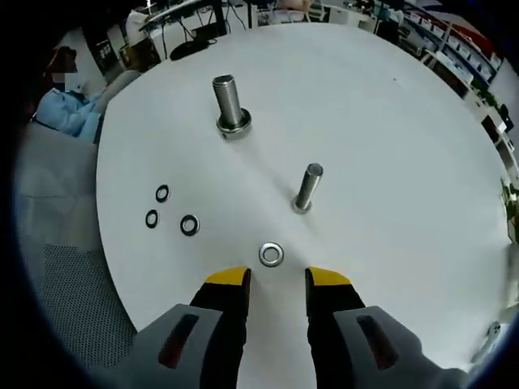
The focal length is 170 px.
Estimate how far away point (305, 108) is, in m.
0.188
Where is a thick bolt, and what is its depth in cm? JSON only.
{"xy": [230, 104], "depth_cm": 13.5}
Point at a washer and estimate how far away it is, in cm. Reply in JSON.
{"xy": [271, 254], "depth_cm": 12.7}
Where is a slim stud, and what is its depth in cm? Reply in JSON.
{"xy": [307, 188], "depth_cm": 10.2}
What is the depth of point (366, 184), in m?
0.148
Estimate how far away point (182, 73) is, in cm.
25.1
